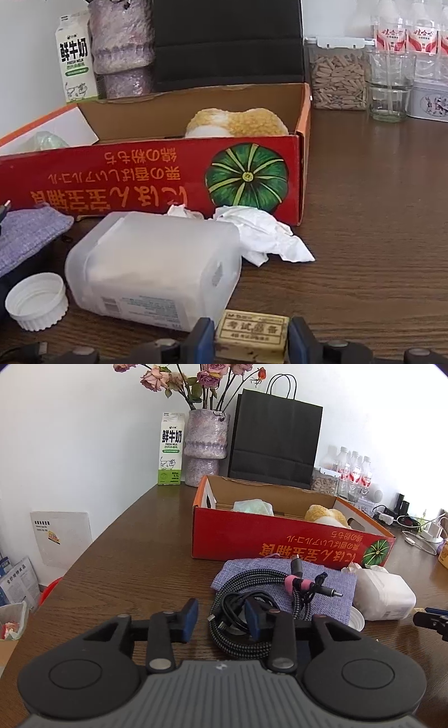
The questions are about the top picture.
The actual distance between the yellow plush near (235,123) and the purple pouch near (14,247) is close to 234 millimeters.
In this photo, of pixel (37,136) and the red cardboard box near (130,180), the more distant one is pixel (37,136).
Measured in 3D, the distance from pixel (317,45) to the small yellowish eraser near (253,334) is 542 millimeters.
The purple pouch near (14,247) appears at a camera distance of 207 millimeters.
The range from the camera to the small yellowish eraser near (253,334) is 135 millimeters.
